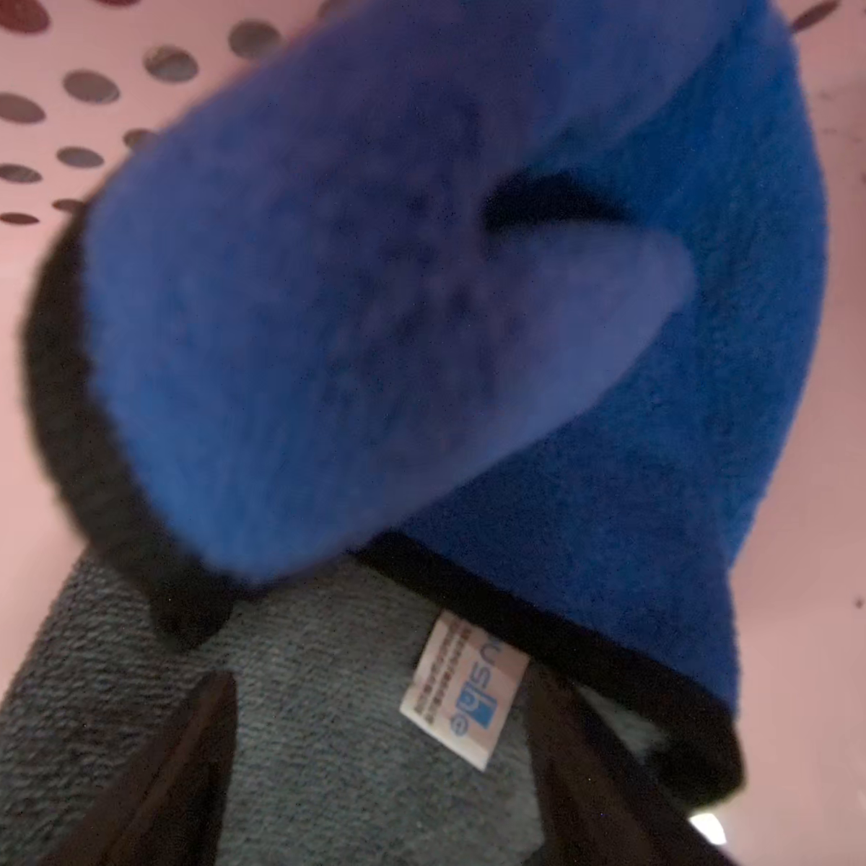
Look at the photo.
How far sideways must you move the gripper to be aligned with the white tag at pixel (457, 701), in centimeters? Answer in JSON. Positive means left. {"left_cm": -1.8}
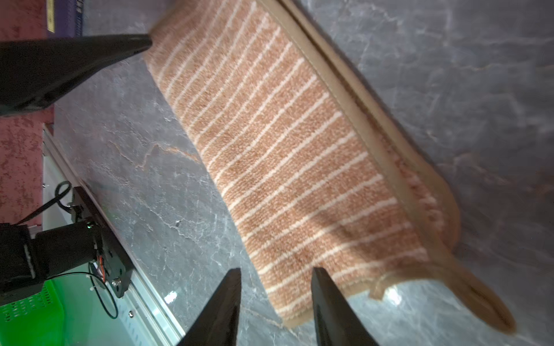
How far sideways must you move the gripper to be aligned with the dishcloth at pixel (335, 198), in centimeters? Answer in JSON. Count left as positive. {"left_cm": -3.9}
